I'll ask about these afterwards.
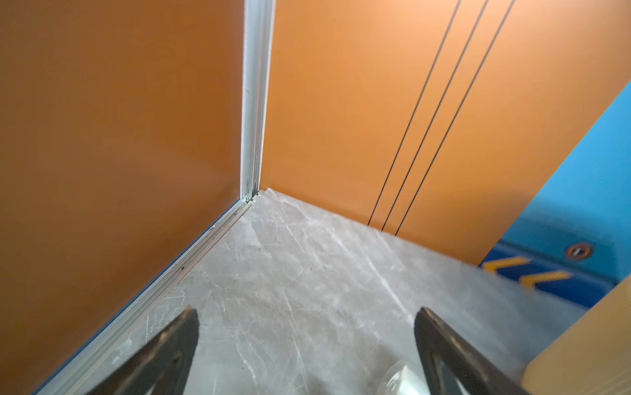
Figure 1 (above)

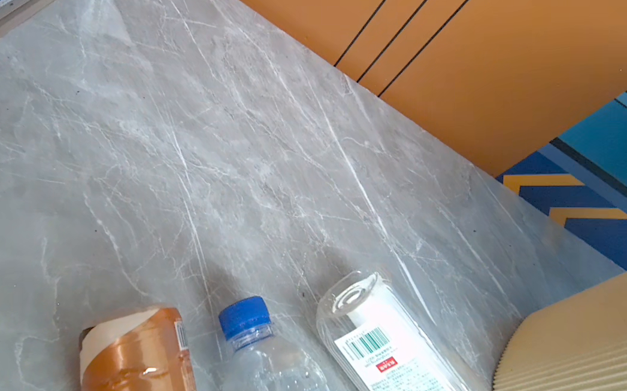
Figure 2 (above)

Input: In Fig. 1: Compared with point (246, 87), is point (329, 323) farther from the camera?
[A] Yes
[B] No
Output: B
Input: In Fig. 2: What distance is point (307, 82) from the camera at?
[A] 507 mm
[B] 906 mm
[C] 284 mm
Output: A
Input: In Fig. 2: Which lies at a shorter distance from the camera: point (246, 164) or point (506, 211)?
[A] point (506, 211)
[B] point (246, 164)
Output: B
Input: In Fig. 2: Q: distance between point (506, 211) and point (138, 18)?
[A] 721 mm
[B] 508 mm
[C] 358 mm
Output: B
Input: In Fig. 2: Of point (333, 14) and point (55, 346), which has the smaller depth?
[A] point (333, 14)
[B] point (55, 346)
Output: B
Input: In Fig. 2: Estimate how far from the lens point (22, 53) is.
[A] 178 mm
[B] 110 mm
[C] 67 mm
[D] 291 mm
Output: D
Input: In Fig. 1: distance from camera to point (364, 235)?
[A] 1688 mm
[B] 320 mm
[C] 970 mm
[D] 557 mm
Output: D
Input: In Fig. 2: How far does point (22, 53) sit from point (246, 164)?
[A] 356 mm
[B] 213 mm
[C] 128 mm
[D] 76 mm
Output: B
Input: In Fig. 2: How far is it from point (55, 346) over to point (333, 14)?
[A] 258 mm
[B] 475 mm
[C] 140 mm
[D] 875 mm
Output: B
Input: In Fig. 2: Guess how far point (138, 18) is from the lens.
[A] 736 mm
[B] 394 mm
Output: B
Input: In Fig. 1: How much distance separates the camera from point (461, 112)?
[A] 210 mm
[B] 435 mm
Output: B
